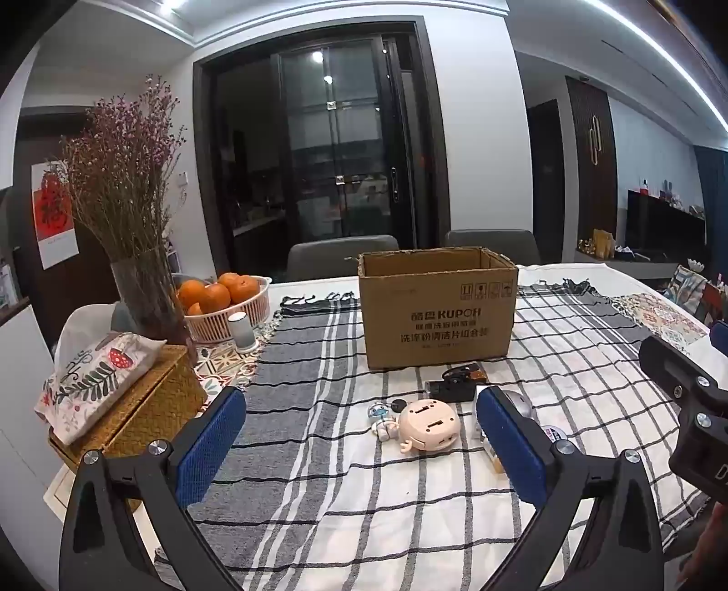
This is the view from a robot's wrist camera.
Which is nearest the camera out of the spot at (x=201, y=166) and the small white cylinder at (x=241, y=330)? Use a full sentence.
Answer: Depth-wise, of the spot at (x=201, y=166) and the small white cylinder at (x=241, y=330), the nearer is the small white cylinder at (x=241, y=330).
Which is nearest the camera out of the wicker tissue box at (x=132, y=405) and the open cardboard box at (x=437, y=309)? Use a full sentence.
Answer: Depth-wise, of the wicker tissue box at (x=132, y=405) and the open cardboard box at (x=437, y=309), the nearer is the wicker tissue box.
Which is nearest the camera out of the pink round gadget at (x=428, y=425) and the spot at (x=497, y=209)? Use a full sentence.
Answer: Depth-wise, of the pink round gadget at (x=428, y=425) and the spot at (x=497, y=209), the nearer is the pink round gadget at (x=428, y=425).
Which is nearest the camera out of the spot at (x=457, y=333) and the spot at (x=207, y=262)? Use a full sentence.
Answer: Depth-wise, of the spot at (x=457, y=333) and the spot at (x=207, y=262), the nearer is the spot at (x=457, y=333).
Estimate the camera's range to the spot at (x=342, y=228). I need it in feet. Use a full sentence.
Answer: From where the picture was taken, the spot at (x=342, y=228) is about 5.7 feet away.
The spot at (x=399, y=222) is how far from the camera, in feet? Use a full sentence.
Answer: From where the picture was taken, the spot at (x=399, y=222) is about 5.5 feet away.
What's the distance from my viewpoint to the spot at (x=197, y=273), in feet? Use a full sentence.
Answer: The estimated depth of the spot at (x=197, y=273) from the camera is 5.7 feet.
